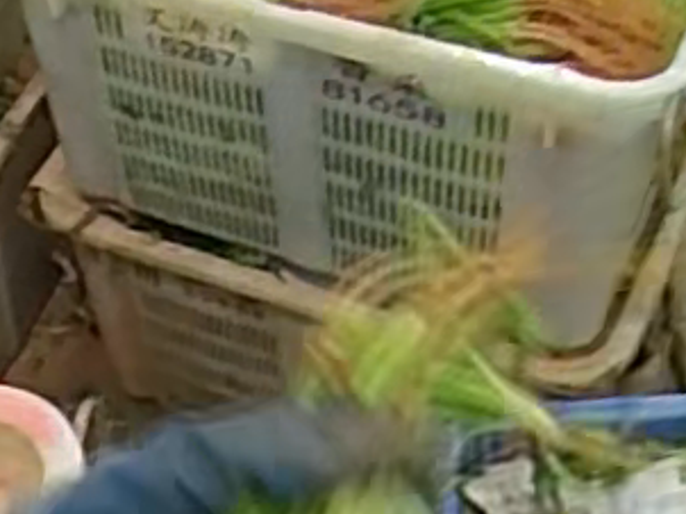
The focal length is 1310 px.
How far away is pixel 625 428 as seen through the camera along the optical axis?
1247mm

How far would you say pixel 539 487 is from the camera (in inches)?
48.35

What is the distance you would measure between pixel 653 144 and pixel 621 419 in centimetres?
28.7

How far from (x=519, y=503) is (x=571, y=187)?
29.8 centimetres

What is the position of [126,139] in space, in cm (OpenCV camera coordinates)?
(-22.4, -12.1, 134.1)

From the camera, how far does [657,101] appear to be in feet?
3.409

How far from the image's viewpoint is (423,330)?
0.362 m

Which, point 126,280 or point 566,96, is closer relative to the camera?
point 566,96

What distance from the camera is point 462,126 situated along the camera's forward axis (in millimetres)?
1112

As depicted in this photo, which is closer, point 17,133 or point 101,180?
point 101,180

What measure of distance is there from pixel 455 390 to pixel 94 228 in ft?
3.822

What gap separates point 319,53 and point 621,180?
0.285 metres

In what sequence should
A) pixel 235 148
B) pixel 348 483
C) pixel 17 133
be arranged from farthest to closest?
pixel 17 133 → pixel 235 148 → pixel 348 483

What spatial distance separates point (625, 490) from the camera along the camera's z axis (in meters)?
1.215

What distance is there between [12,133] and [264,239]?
1.356ft

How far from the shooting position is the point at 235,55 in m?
1.163

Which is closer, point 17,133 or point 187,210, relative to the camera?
point 187,210

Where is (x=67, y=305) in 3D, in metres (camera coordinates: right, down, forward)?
(-0.388, 0.069, 1.832)

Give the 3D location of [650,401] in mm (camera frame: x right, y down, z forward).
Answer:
(291, 136, 1256)

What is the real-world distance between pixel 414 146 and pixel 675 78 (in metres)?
0.237

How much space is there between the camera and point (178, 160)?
1.330 m

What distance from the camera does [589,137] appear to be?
3.609 feet

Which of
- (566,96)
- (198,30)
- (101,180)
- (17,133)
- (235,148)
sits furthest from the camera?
(17,133)
